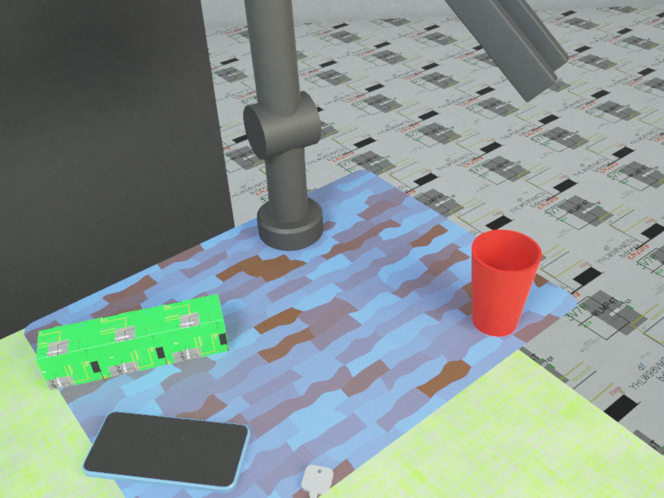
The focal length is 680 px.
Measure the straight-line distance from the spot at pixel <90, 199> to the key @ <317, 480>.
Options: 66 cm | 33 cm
66 cm
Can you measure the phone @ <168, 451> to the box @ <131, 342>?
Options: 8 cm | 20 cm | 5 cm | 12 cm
12 cm
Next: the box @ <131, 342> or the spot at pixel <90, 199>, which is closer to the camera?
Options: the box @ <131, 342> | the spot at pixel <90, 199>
the box @ <131, 342>
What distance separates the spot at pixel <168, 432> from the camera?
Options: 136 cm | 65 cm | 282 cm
65 cm
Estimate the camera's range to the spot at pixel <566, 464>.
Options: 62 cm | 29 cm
62 cm
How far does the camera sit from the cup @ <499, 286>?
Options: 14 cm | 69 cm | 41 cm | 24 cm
69 cm
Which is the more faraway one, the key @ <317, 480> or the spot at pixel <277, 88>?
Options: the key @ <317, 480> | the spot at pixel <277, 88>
the spot at pixel <277, 88>
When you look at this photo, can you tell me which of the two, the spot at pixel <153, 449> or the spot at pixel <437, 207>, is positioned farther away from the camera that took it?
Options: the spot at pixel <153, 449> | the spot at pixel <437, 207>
the spot at pixel <437, 207>
